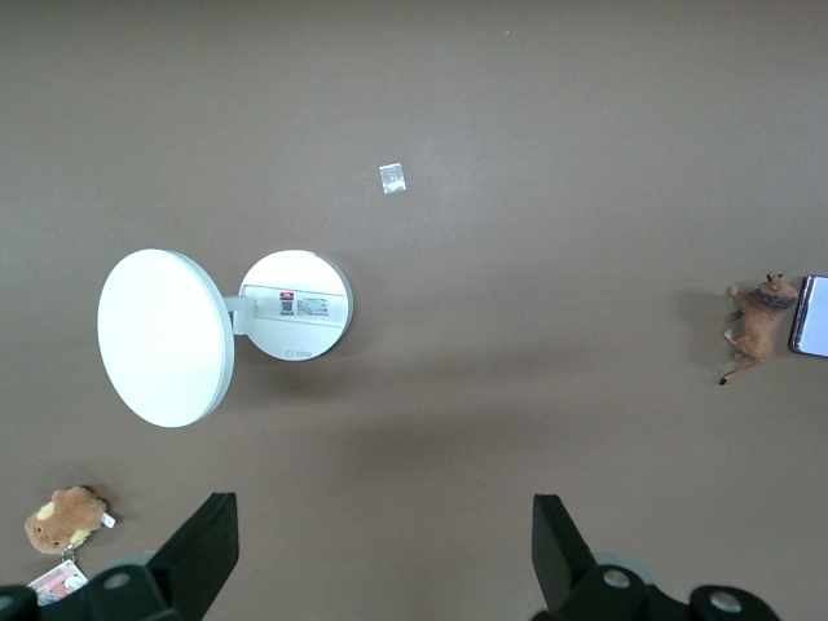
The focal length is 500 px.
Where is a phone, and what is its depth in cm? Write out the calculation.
Position in the image: (809, 335)
Edges: (808, 276), (808, 353)
Span in pixels = 353 - 276 = 77 px
Actual span ≈ 8.5 cm
Distance from the camera = focal length · actual span / span in pixels = 500 · 8.5 / 77 = 55.2 cm
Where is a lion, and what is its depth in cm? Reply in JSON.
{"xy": [763, 307], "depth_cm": 50.5}
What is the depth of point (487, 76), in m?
0.53
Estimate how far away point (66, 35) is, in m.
0.53
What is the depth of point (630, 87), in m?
0.53
